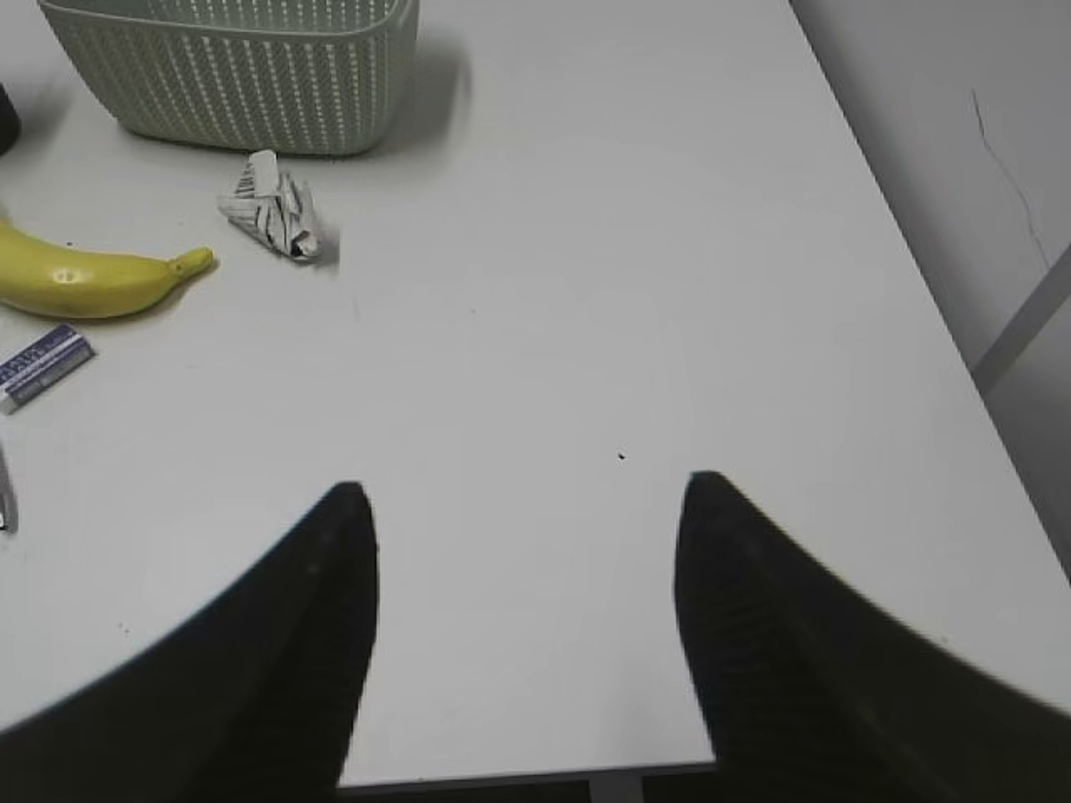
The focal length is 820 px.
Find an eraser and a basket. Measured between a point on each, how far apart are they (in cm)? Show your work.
Eraser: pixel (42, 367), depth ~ 39.1 cm
Basket: pixel (236, 76), depth ~ 45.2 cm
Offset in the image plane ~ 17.4 cm
Depth offset = 45.2 - 39.1 = 6.1 cm
Distance = sqrt(offset in the image plane**2 + depth offset**2) = sqrt(17.4**2 + 6.1**2) = 18.4 cm
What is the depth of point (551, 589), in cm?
34.1
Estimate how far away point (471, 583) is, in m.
0.342
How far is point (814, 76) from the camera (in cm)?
58.0
